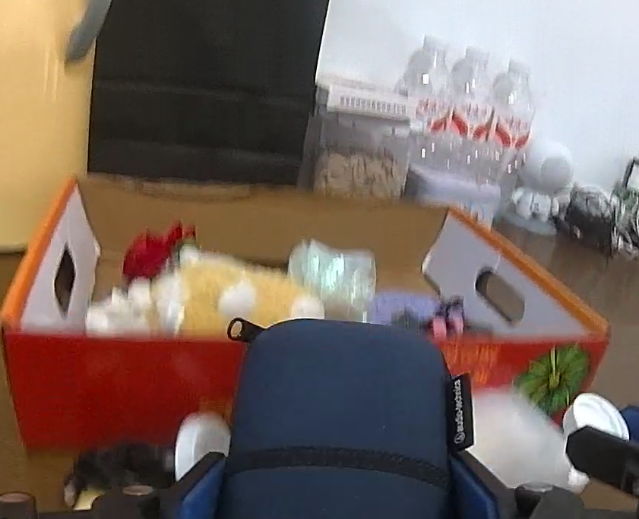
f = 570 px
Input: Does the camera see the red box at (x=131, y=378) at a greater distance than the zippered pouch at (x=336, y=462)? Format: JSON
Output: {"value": true}
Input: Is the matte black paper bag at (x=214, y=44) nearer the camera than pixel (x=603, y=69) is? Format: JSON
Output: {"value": true}
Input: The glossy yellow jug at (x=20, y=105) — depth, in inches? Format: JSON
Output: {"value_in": 15.3}
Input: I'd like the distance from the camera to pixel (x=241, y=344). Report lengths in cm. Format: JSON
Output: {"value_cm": 23.6}
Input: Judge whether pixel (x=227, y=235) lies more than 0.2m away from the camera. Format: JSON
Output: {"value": true}
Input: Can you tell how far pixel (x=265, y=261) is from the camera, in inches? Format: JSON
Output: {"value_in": 18.5}
